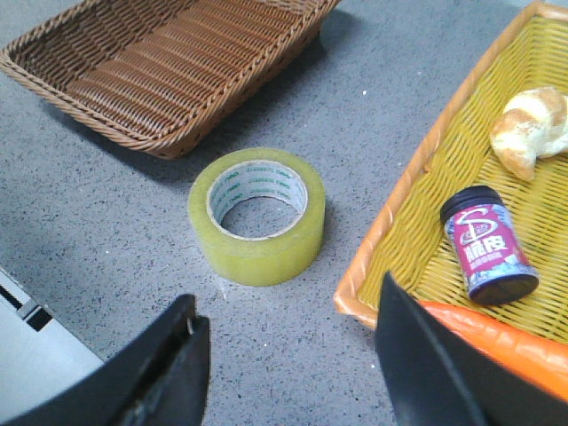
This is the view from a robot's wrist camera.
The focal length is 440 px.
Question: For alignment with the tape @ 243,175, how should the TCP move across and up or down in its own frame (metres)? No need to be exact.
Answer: 0.04m to the left and 0.04m down.

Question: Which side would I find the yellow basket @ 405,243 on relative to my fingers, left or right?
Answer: Right.

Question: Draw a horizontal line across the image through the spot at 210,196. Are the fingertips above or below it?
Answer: Below.

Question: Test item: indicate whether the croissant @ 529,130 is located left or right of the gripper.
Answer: Right.

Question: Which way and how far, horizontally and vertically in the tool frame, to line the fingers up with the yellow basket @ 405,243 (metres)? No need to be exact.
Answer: 0.09m to the right and 0.07m down.

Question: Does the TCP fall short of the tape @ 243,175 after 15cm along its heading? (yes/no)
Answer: Yes.

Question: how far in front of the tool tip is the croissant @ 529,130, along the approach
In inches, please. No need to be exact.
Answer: 11in.

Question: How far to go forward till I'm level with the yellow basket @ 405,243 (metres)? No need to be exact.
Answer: 0.20m.

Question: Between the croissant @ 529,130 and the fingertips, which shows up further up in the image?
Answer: The croissant @ 529,130.

